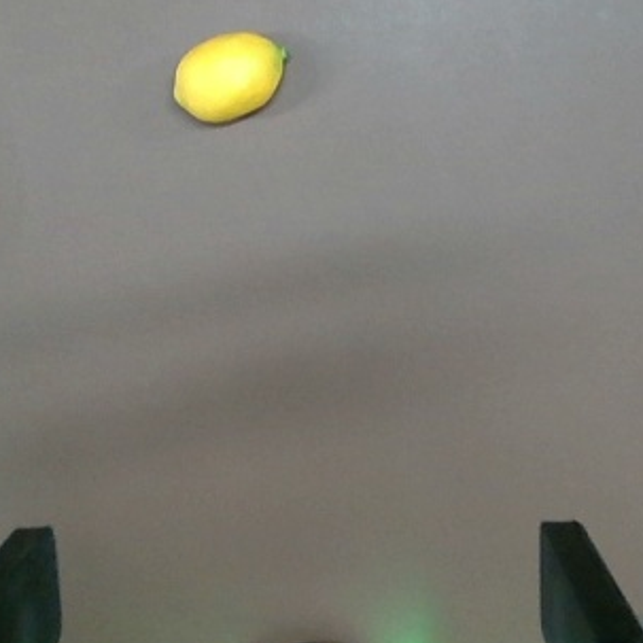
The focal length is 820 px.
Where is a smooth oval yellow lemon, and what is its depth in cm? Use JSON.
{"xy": [230, 75], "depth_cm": 61.8}
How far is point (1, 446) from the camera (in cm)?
73.3
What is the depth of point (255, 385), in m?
0.718
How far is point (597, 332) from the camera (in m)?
0.702
